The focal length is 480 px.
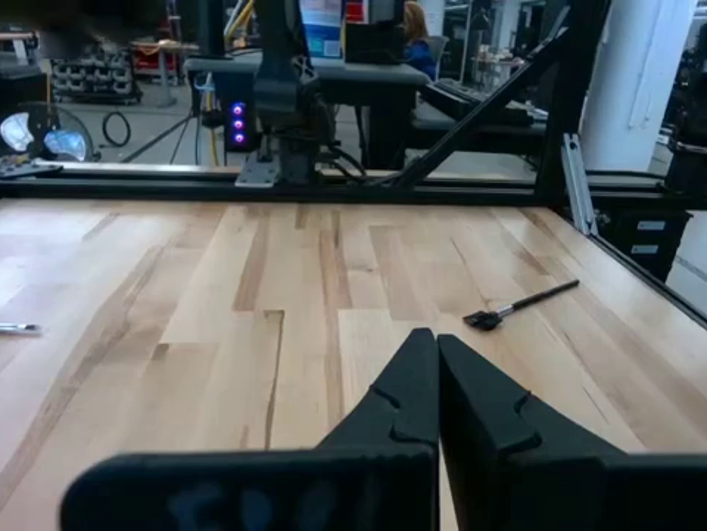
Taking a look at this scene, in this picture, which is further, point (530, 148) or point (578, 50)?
point (530, 148)

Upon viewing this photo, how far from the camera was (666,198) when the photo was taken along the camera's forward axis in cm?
68.3

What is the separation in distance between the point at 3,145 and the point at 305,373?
352.4 centimetres

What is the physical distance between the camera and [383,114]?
37.61 inches

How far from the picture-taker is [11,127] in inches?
112.66

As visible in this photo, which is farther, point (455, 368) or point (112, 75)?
point (112, 75)

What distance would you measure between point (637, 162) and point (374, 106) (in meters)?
3.440

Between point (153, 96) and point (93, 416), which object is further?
point (153, 96)

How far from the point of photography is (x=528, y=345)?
36.4cm

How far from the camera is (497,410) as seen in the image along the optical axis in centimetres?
6.7

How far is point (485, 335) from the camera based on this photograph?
1.234 feet

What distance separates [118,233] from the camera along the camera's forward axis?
0.542m

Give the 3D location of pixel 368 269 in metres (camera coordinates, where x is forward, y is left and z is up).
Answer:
(0.480, -0.017, -0.004)

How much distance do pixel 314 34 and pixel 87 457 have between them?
0.806 metres

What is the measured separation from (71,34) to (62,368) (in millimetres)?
226

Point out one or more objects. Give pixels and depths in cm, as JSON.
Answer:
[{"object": "fan-tipped brush", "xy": [520, 307], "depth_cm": 41.6}]

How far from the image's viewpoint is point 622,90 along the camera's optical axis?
338.4cm

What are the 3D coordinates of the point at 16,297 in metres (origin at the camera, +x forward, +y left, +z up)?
(0.413, 0.274, -0.026)
